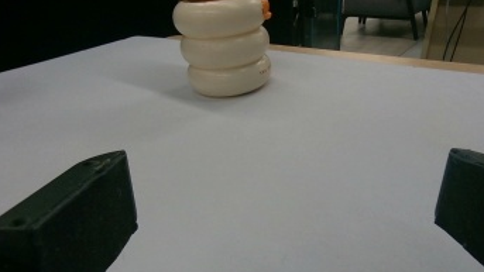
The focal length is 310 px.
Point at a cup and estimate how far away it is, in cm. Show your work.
Pixel: (223, 47)
Endpoints: (181, 47), (267, 47)
Apparent size = 267 − 181 = 86 px
True size ≈ 9.5 cm
Depth = focal length × true size ÷ apparent size = 310 × 9.5 ÷ 86 = 34.2 cm
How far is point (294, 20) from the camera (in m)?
1.456
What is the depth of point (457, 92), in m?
0.314
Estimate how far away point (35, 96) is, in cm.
41.6
